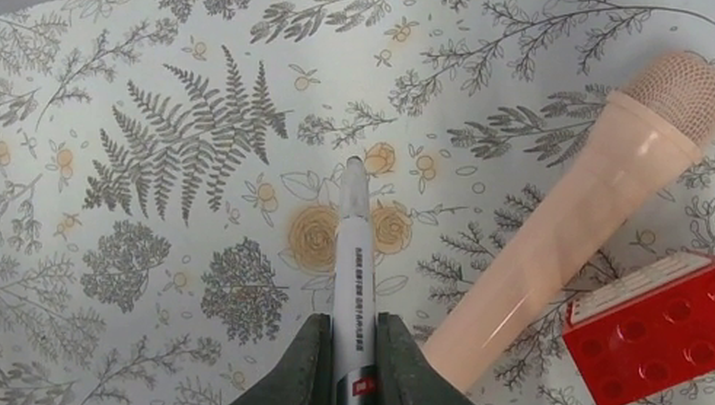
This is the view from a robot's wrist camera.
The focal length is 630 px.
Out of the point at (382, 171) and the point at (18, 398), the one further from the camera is the point at (18, 398).
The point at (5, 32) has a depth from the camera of 45.1 cm.
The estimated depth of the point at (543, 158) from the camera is 32.5 cm.
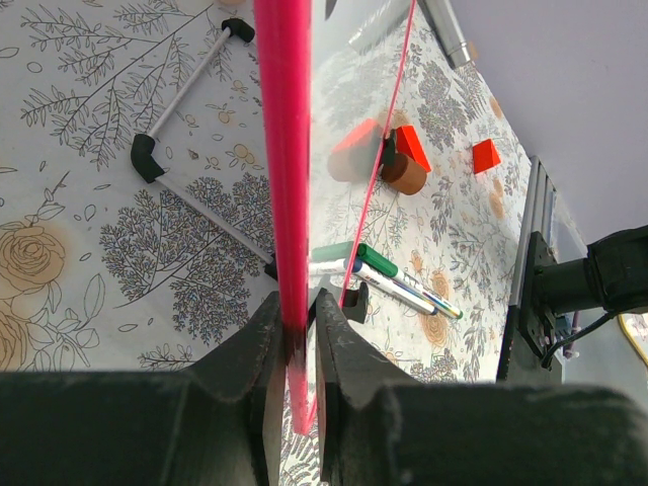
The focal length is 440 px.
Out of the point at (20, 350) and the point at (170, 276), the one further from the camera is the point at (170, 276).
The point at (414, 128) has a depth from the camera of 47.5 cm.
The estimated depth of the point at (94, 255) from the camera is 19.4 cm.
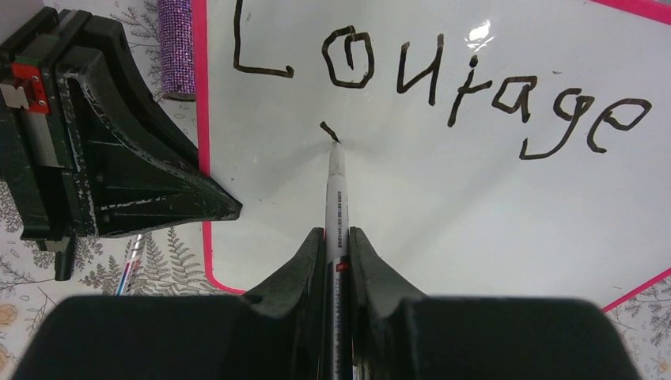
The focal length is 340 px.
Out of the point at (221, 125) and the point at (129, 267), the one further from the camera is the point at (129, 267).
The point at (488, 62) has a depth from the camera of 15.3 cm.
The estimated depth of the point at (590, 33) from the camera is 14.4 cm.
